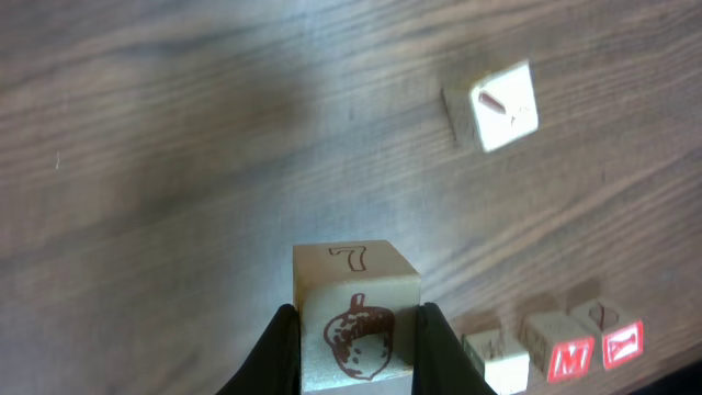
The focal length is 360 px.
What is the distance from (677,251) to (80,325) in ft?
1.272

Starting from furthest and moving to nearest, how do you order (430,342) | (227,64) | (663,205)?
(663,205) > (227,64) > (430,342)

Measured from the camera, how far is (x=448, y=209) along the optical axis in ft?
0.680

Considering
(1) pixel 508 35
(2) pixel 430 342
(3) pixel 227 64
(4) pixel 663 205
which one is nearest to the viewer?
(2) pixel 430 342

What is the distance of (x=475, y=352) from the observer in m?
0.227

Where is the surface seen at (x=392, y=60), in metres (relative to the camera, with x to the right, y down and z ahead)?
(0.019, -0.067, 0.174)

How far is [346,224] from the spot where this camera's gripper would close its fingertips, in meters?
0.104

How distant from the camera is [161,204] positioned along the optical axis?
0.174 meters

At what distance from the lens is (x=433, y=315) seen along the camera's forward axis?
0.281 ft

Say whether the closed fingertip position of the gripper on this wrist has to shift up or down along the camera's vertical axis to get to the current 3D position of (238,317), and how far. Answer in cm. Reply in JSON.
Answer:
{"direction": "down", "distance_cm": 3.4}

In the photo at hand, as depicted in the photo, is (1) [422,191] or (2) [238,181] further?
(1) [422,191]

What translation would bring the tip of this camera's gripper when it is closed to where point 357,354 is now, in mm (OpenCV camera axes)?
(2, 4, -9)

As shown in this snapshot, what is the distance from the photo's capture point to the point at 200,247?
185 millimetres

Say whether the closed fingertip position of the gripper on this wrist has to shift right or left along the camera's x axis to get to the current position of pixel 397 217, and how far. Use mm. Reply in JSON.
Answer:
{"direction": "right", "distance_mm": 27}

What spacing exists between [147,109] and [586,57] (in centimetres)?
22.6

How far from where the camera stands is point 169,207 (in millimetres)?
175

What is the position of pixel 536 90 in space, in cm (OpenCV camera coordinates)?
(10.1, -5.9, 19.4)

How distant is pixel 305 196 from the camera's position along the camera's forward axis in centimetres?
18.7

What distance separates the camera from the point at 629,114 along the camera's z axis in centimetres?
21.1

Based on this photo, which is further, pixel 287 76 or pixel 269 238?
pixel 269 238

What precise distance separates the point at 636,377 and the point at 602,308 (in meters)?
0.112

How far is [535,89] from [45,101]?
236mm

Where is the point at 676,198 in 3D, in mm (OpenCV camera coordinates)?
(220, 0, 240)

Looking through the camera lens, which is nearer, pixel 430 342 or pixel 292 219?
pixel 430 342

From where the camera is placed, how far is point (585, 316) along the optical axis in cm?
24.4

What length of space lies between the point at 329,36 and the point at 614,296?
0.881 ft

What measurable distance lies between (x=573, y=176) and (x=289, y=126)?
17.3 cm
